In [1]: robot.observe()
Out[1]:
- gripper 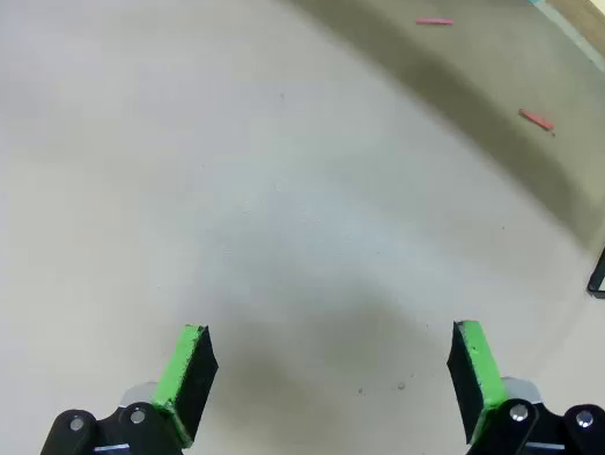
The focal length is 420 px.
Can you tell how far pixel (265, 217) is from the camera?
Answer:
244 millimeters
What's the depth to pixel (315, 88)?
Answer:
251 millimeters
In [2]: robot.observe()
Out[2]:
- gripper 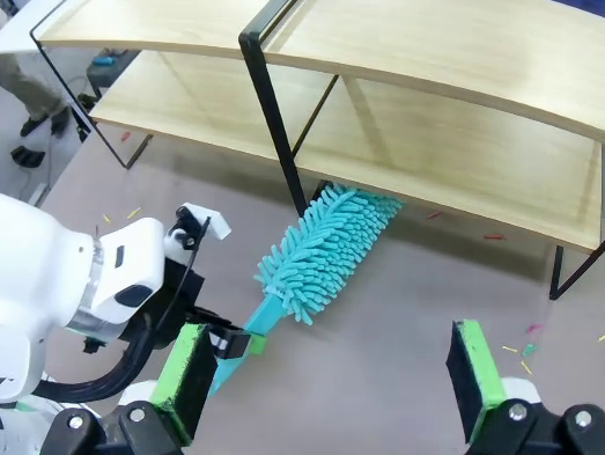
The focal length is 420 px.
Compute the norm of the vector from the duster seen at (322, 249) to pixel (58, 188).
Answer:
651 millimeters
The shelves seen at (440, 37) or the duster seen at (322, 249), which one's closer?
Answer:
the shelves
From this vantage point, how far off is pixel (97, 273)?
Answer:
306 millimeters
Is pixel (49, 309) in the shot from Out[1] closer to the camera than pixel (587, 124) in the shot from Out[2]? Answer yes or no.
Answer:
yes
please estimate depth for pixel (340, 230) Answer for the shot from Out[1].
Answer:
246 millimeters
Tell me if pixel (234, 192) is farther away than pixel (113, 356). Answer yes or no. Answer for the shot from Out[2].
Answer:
yes
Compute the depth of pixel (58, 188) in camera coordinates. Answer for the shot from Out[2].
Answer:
813 millimeters
